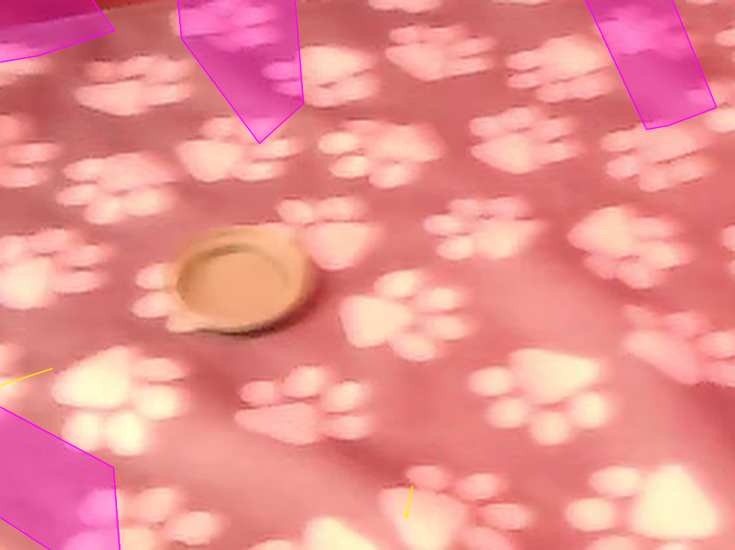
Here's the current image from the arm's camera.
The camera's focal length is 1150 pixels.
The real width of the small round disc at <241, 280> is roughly 3.9 cm.
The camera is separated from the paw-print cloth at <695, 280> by 32.1 cm.
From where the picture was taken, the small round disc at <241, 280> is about 31.3 cm away.
